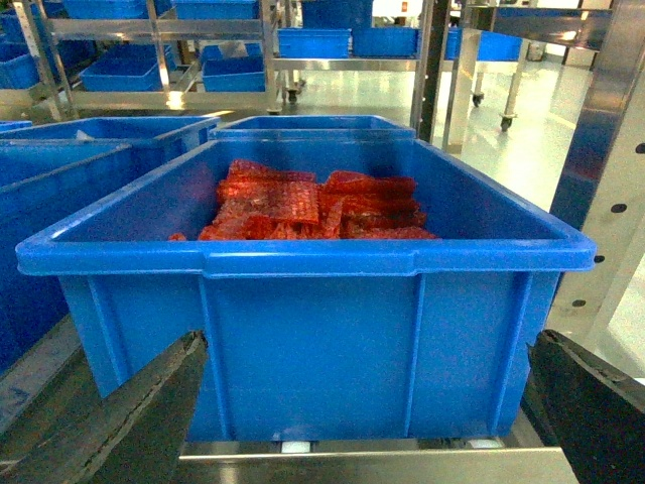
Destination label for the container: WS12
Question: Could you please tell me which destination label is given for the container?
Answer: It is WS12.

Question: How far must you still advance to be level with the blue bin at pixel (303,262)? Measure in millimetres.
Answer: 117 mm

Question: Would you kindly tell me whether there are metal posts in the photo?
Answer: Yes, there are.

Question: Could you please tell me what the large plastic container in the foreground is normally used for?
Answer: It is normally used for storing or carrying items.

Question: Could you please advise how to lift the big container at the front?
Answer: Please hold it by its rim on opposite sides and keep it level so nothing spills out.

